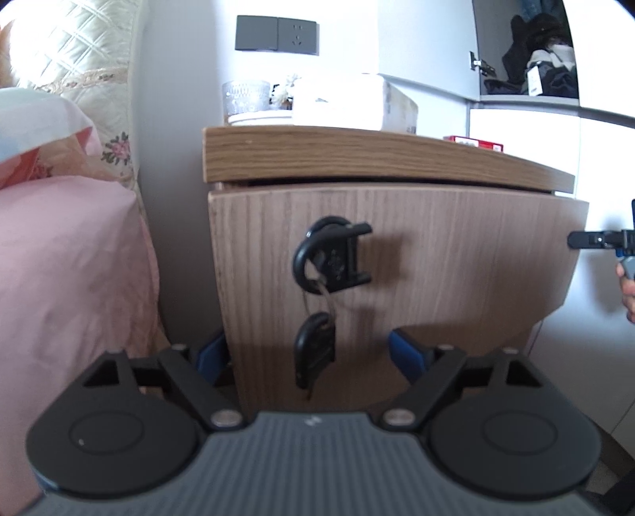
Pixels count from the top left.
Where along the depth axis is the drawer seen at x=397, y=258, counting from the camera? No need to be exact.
0.14 m

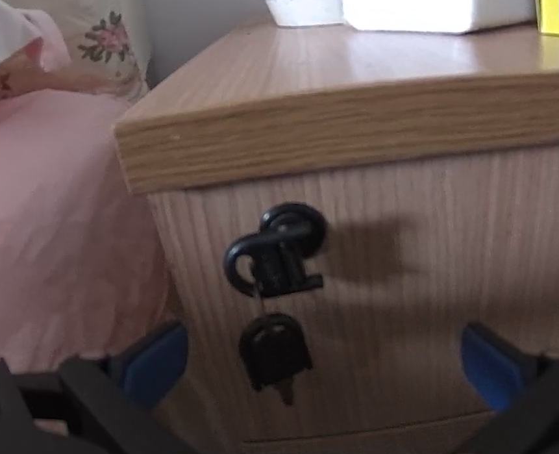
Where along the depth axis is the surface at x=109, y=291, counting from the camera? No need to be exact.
0.31 m

